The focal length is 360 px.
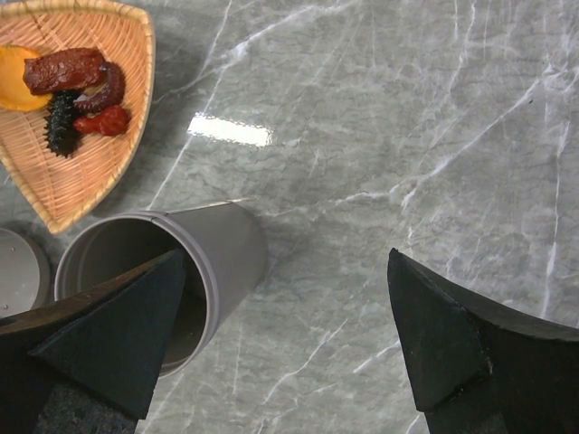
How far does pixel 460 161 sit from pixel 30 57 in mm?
423

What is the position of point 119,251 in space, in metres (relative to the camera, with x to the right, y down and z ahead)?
(-0.131, 0.028, 0.264)

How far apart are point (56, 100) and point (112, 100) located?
0.059 meters

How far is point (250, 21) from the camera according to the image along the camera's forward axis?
0.342 m

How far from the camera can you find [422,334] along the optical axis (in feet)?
0.350

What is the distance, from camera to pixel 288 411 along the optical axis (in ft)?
1.237

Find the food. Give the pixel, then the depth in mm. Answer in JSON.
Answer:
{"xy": [77, 86], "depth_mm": 344}

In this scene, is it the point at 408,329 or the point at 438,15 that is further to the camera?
the point at 438,15

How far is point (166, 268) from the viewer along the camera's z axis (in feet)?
0.430

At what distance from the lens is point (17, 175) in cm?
36.2

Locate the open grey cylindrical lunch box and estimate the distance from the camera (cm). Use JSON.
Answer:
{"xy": [213, 253], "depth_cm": 22.5}

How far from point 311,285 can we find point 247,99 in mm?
195

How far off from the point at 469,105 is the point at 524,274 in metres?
0.167

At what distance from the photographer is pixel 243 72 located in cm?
34.8

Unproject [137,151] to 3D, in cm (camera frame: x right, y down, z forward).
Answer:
(-16.6, -6.6, 37.0)

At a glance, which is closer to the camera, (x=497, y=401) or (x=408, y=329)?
(x=497, y=401)

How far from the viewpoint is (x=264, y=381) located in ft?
1.236

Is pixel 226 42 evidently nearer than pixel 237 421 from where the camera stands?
Yes

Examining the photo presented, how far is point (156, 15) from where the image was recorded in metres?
0.354

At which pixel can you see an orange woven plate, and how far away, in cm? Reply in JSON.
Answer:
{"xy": [81, 181], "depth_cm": 36.1}
